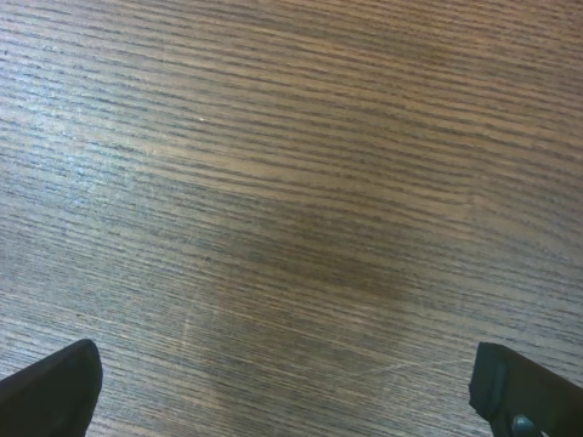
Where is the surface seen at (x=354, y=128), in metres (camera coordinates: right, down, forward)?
(0.019, -0.028, 0.122)

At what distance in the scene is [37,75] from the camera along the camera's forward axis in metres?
0.128

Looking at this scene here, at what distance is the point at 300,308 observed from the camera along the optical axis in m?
0.125

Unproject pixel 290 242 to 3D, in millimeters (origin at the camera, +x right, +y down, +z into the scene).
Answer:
(0, 8, 125)

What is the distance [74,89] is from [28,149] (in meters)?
0.025

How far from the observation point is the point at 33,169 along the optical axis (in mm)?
129

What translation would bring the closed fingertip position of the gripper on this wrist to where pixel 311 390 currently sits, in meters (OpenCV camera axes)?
(0.006, 0.021, 0.031)

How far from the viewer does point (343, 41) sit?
121 millimetres

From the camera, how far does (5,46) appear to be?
0.128m

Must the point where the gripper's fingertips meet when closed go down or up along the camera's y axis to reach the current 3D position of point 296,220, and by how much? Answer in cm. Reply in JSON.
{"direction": "up", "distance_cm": 3.4}

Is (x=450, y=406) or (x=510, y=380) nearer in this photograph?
(x=510, y=380)

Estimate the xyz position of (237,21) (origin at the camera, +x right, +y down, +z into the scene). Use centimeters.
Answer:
(-1.7, -6.2, 12.3)

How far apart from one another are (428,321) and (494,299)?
2.2cm

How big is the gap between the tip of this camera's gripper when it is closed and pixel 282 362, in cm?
3.4

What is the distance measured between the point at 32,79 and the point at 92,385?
100 mm

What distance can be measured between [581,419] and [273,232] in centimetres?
8.6

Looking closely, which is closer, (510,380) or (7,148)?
(510,380)

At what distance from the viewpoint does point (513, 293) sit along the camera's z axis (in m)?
0.121

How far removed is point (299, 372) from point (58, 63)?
127 mm

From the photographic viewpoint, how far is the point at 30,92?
0.128 m

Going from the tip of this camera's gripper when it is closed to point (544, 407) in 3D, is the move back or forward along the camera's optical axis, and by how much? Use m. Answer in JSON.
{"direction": "back", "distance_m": 0.025}

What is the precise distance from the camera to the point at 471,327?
0.122m

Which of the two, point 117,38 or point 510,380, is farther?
point 117,38

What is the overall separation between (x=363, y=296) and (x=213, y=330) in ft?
0.163

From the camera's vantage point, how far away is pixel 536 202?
0.120 metres
